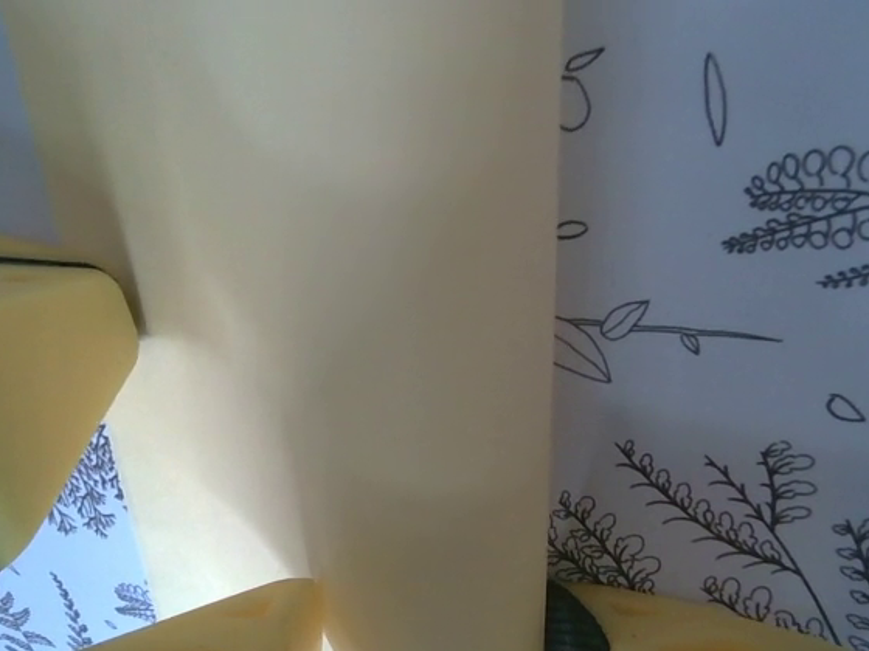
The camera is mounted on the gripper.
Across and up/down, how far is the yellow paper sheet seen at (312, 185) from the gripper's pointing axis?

0.7 in to the left, 2.4 in up

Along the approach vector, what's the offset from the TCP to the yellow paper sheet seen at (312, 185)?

0.4 in

